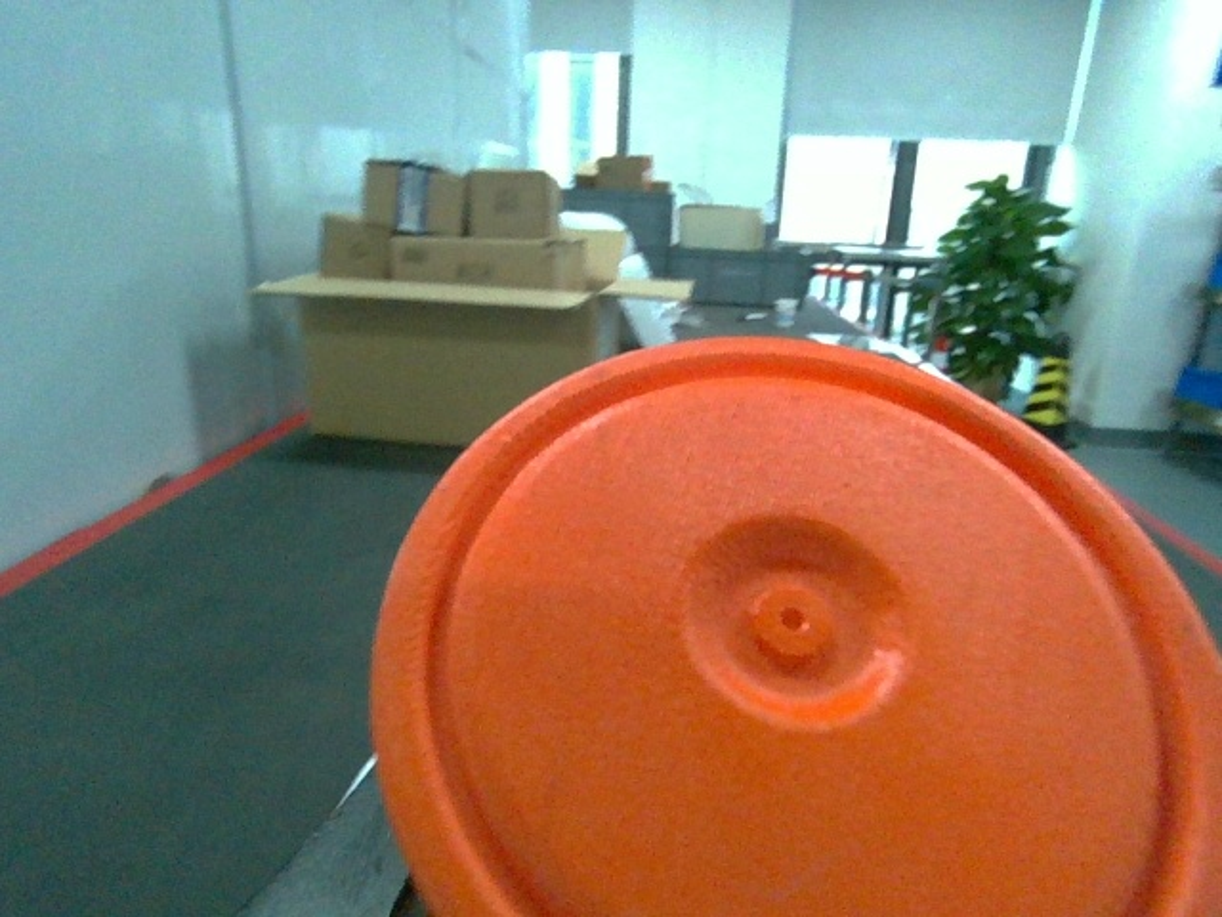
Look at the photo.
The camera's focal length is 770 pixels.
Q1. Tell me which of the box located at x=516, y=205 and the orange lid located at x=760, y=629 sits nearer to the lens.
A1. The orange lid

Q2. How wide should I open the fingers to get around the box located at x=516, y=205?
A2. 13.1 cm

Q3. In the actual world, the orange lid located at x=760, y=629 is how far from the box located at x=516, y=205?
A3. 116.2 cm

